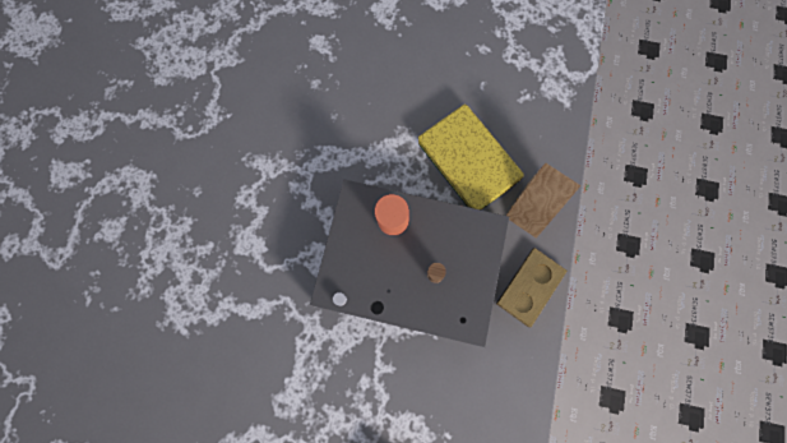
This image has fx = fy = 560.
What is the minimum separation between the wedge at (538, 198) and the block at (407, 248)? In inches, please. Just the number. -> 0.4
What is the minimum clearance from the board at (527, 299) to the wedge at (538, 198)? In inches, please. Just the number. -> 0.6
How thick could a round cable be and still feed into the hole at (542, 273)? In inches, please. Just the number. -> 0.9
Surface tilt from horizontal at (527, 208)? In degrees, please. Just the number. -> 59
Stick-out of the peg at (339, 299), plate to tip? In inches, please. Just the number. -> 0.5
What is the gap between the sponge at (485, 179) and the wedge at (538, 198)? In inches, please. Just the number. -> 0.4
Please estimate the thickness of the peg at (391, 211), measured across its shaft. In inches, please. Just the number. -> 1.3
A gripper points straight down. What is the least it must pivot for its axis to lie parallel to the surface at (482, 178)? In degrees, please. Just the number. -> 90
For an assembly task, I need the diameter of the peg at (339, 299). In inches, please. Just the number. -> 0.5
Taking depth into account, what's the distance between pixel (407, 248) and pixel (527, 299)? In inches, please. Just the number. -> 5.9
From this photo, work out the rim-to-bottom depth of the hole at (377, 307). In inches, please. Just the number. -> 0.7
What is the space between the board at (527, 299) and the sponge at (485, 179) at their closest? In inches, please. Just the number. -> 2.8
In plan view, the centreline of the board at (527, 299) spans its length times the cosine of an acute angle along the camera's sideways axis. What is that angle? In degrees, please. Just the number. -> 54
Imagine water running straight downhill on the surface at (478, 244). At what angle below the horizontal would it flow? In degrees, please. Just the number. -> 0
